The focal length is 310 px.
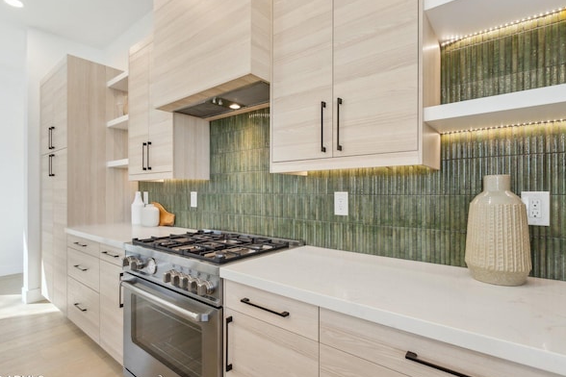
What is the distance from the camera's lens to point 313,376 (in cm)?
103

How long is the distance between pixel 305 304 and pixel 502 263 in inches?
27.0

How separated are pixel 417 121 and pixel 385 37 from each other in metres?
0.37

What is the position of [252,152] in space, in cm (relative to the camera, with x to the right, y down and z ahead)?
(-21, -25, 215)

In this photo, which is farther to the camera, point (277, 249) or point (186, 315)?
point (277, 249)

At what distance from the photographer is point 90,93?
9.83ft

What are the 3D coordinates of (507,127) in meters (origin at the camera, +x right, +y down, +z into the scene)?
(0.91, -0.25, 1.24)

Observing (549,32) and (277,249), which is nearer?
(549,32)

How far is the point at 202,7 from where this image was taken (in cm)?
177

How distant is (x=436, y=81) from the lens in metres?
1.33

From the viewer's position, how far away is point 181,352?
1.54 metres

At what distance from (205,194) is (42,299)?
105 inches

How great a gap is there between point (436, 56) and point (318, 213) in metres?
0.97

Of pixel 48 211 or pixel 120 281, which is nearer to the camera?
pixel 120 281

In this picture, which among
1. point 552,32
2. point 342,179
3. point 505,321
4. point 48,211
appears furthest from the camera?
point 48,211

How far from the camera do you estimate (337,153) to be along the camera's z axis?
1362mm

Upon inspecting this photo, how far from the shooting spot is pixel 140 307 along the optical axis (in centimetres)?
179

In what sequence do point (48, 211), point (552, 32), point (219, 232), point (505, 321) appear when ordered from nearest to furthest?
1. point (505, 321)
2. point (552, 32)
3. point (219, 232)
4. point (48, 211)

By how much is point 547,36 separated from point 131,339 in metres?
2.53

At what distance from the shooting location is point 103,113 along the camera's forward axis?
310 cm

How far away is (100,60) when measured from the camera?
12.9 feet

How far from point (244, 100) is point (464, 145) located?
1.26 m

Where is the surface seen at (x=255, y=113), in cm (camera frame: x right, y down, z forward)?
(-19, -52, 212)
